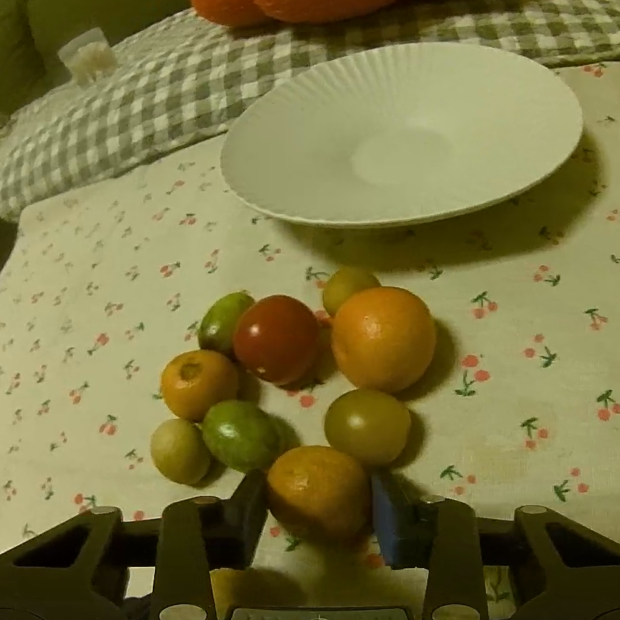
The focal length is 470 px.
the red tomato - width (m) = 0.037
the red tomato located at (276, 340) to the small orange located at (318, 493) dist (m) = 0.070
distance camera to the red tomato (m) = 0.191
the small orange depth (m) = 0.148
